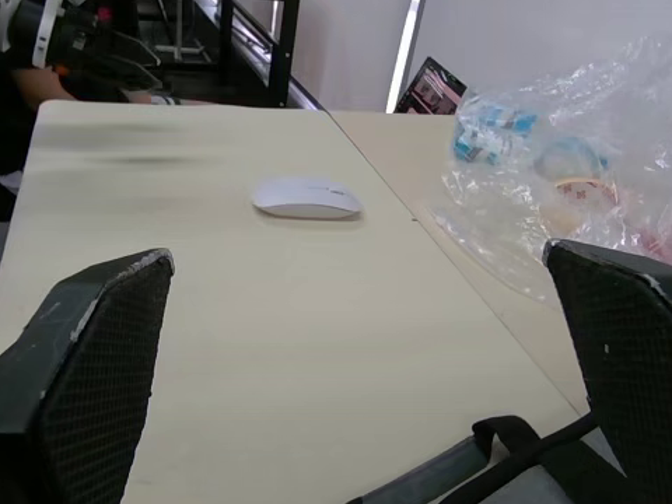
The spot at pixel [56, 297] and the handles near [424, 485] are 293 mm apart.
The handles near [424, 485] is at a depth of 323 mm.
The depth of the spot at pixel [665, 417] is 74 mm.
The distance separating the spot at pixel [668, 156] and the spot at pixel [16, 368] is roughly 588 mm.
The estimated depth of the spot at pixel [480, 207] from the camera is 578 mm.
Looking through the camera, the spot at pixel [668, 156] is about 524 mm away.
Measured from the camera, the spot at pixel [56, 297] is 73 mm away.
